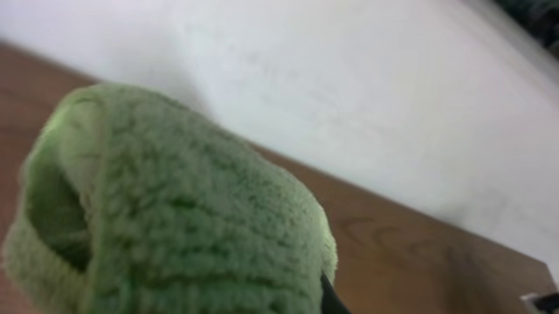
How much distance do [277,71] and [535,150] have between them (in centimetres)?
50.8

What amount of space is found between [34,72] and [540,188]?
0.975m

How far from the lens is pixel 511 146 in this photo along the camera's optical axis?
52.7 cm

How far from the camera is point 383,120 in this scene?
0.514m

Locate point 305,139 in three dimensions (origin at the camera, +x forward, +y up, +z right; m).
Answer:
(0.577, 0.037, 0.049)

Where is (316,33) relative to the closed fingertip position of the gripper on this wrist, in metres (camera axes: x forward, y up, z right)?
(0.302, 0.208, 0.051)

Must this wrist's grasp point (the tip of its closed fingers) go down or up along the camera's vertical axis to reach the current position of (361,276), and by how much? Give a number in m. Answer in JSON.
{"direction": "down", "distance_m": 0.192}

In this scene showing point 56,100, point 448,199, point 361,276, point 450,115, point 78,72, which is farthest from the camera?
point 448,199

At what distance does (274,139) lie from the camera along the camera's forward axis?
0.577m

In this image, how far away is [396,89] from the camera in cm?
45.7

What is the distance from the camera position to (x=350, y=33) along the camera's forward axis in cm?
39.1

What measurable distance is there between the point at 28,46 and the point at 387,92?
21.85 inches

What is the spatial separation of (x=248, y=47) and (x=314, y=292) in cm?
41.8

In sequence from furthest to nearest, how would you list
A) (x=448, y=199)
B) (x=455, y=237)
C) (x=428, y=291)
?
(x=455, y=237)
(x=448, y=199)
(x=428, y=291)

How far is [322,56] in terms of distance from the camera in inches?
16.68

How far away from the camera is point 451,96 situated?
455 millimetres

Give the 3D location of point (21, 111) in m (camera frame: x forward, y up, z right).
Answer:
(0.371, 0.061, -0.344)

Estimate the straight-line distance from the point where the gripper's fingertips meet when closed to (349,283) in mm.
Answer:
480

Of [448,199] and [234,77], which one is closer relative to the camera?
[234,77]

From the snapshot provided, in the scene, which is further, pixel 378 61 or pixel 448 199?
pixel 448 199

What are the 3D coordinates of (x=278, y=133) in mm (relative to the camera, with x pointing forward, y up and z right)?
(570, 49, -6)

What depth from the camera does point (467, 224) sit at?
80.3 centimetres

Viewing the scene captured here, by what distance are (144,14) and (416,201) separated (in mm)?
705

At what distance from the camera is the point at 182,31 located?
41.7 cm

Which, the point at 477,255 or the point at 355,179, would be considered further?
the point at 477,255

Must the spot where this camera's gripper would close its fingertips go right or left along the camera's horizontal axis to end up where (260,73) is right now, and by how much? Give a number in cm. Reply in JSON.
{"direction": "left", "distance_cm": 3.2}

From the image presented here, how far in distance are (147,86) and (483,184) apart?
0.733 metres
